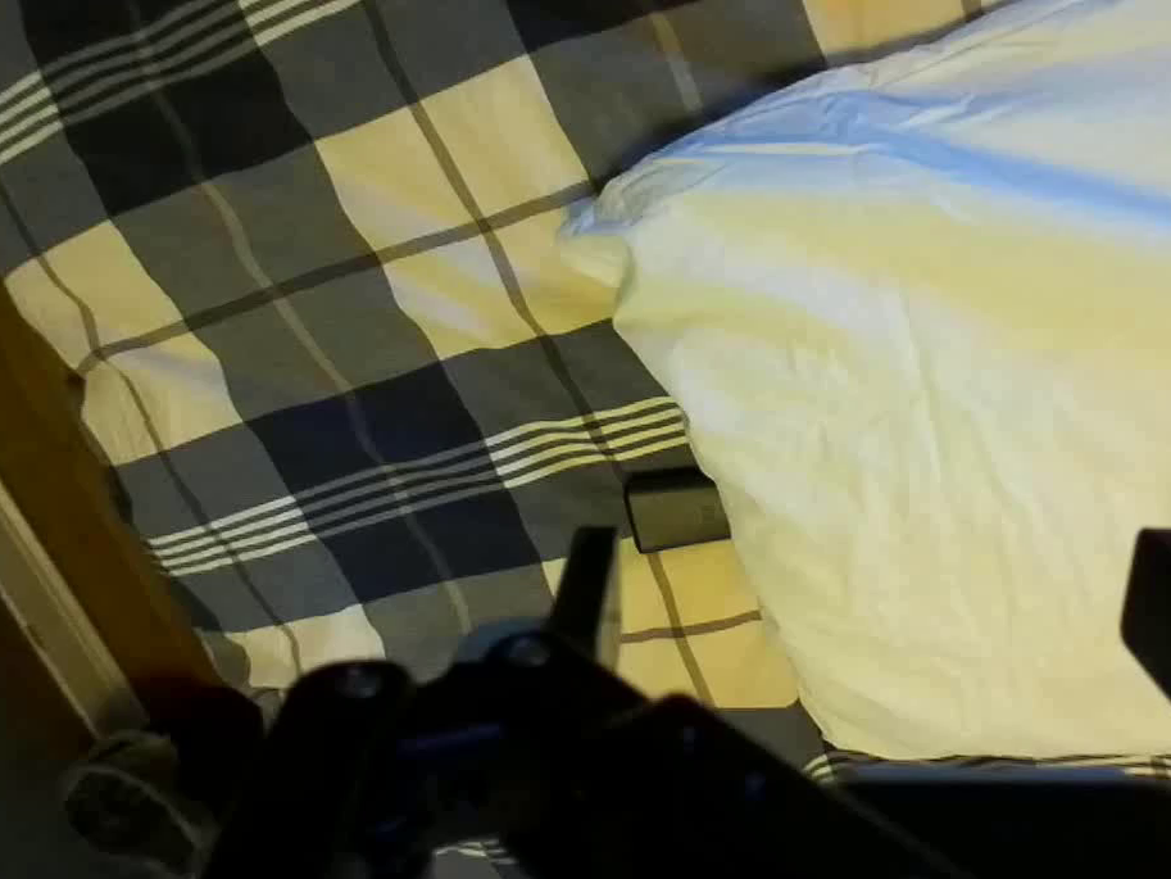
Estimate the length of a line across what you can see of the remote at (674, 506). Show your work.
Physical span ≈ 5.7 cm
Endpoints: (667, 466), (681, 547)
Span in pixels = sqrt((681 - 667)^2 + (547 - 466)^2) = 82 px
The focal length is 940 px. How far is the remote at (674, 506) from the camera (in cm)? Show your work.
Depth = focal length * physical span / span in pixels = 940 * 5.7 / 82 = 65.3 cm
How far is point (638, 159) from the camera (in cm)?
53.4
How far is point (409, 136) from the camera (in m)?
0.56
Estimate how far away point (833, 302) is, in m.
0.48
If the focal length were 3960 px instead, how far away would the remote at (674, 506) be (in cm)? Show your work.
Depth = focal length * physical span / span in pixels = 3960 * 5.7 / 82 = 275.3 cm
